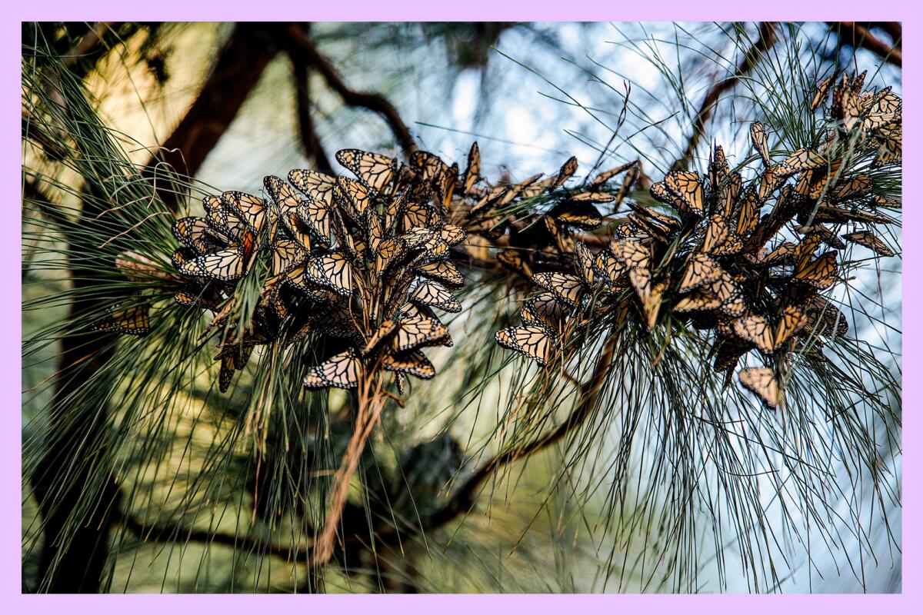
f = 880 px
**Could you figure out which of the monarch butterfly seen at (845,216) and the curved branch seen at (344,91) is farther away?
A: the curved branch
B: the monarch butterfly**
A

